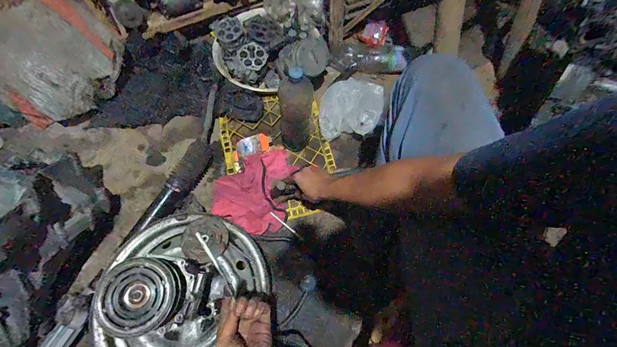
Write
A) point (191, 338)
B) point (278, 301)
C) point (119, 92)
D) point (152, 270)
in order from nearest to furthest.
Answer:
point (152, 270) → point (191, 338) → point (278, 301) → point (119, 92)

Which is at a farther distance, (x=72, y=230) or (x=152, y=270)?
(x=72, y=230)

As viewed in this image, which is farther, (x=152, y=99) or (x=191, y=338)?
(x=152, y=99)

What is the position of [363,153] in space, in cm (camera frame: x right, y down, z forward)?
(16.1, -5.7, 81.1)

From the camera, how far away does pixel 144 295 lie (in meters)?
0.424

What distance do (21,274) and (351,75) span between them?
977mm

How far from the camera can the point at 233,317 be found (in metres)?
0.400

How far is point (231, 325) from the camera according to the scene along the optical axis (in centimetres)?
39.6

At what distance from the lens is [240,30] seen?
0.877m

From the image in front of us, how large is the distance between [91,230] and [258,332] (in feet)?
1.623

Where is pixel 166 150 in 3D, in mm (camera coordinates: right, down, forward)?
(-438, -72, 861)

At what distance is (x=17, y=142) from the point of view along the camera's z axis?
32.71 inches

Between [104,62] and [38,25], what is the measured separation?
0.591ft

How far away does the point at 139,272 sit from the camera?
0.425 metres

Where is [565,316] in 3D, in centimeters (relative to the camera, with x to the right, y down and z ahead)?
(30.0, 16.7, 32.6)

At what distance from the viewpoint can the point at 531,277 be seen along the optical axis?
0.355 m

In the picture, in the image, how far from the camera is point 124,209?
0.788 metres

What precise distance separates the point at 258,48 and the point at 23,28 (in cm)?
64.2

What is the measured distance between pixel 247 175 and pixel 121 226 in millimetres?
376

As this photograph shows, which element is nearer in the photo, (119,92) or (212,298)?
(212,298)

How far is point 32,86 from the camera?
0.783 metres

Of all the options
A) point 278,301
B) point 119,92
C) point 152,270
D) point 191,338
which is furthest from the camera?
point 119,92

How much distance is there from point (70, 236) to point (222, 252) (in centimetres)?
33.1
